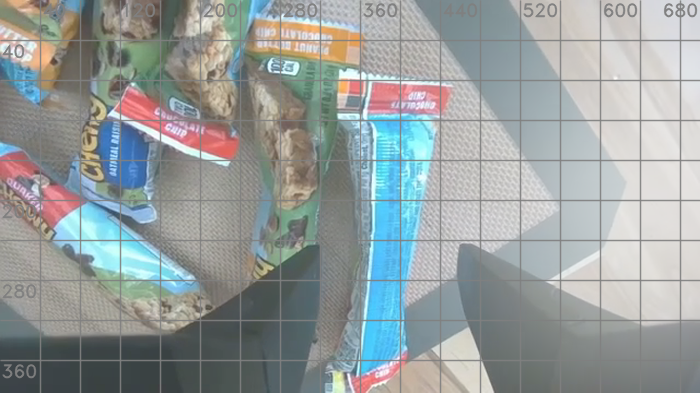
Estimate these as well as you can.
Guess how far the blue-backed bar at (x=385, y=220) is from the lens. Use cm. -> Close to 11.9 cm.
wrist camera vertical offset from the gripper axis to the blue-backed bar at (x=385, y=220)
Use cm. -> Looks like 0.7 cm up.
